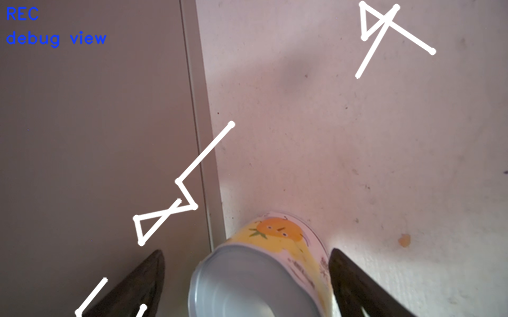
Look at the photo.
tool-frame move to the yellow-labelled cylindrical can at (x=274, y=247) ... right 1.7 centimetres, up 1.0 centimetres, back 0.1 centimetres
